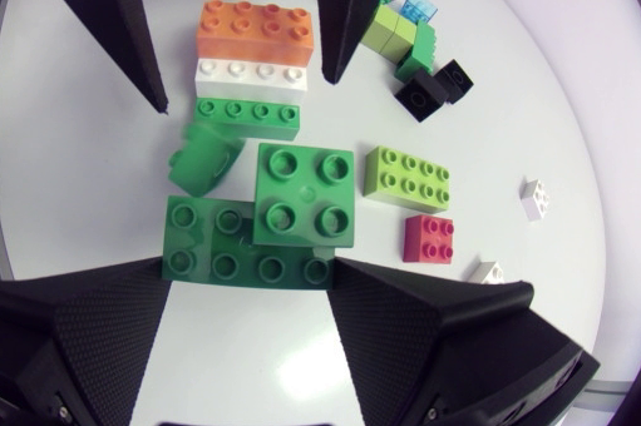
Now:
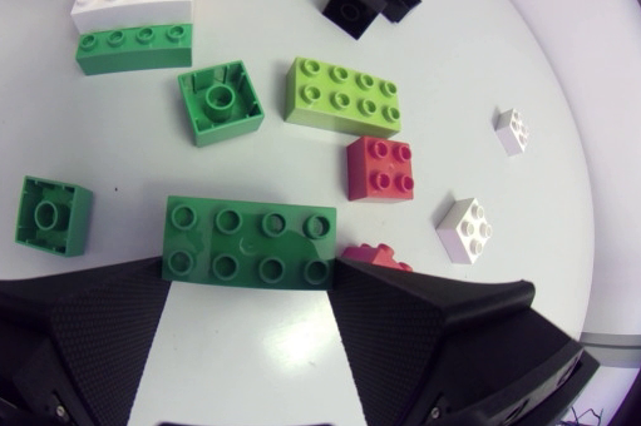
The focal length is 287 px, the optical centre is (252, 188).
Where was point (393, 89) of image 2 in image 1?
[446, 175]
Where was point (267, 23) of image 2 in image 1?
[352, 104]
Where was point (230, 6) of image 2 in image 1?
[321, 84]
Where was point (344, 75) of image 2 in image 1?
[413, 164]
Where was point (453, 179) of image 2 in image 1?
[481, 243]
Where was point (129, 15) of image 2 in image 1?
[248, 91]
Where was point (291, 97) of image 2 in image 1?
[372, 179]
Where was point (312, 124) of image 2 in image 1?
[384, 200]
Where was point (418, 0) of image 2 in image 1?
[471, 84]
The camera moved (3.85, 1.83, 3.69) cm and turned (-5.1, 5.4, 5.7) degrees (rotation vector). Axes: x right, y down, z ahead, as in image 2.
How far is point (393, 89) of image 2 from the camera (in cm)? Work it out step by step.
Match in image 1: (446, 175)
Lens distortion: too large to triangulate
Depth ~ 14.1 cm
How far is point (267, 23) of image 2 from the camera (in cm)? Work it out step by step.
Match in image 1: (352, 104)
Lens distortion: too large to triangulate
Depth ~ 15.8 cm
